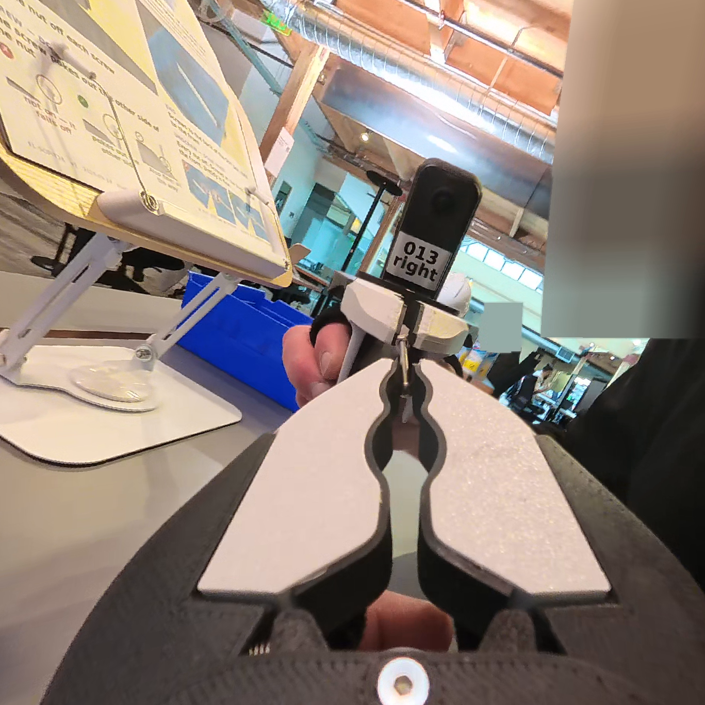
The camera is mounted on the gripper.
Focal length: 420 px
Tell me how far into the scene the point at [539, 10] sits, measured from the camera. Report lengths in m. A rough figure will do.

around 3.44 metres

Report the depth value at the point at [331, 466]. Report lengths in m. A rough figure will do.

around 0.08 metres

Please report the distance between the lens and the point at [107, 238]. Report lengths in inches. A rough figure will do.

around 13 inches

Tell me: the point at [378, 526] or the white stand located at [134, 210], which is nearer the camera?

the point at [378, 526]

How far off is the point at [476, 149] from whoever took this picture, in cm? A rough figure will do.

around 439 centimetres

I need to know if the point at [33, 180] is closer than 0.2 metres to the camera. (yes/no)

no

